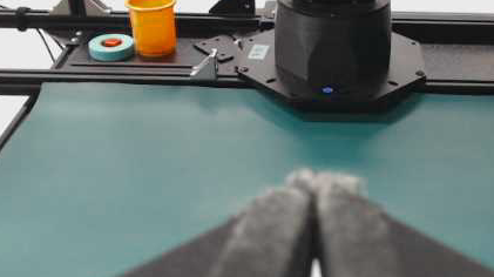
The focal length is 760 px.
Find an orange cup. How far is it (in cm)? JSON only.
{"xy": [151, 22], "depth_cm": 87.8}
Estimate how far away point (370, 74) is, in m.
0.783
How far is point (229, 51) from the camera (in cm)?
89.7
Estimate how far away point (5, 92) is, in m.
0.832
